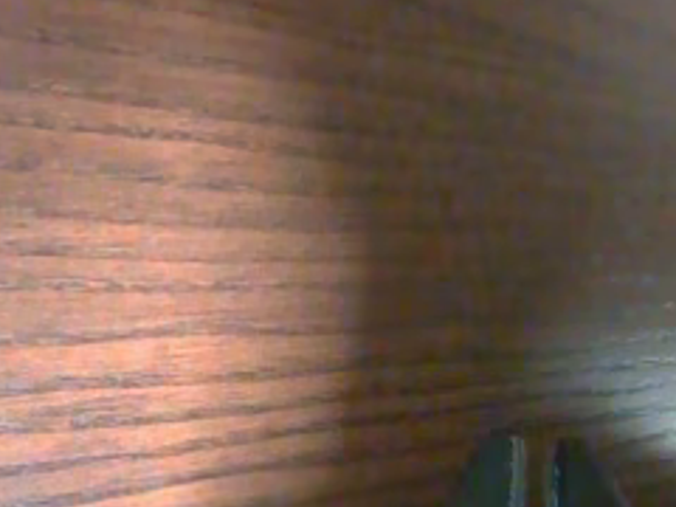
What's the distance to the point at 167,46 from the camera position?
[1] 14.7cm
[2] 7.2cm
[1]
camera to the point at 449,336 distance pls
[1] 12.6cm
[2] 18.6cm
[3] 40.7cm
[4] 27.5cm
[2]
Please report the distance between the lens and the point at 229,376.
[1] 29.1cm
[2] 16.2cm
[2]
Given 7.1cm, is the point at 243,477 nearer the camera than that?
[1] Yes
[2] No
[2]
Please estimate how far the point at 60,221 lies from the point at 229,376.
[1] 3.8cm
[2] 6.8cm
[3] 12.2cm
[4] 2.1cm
[1]
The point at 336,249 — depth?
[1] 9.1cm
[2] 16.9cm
[2]
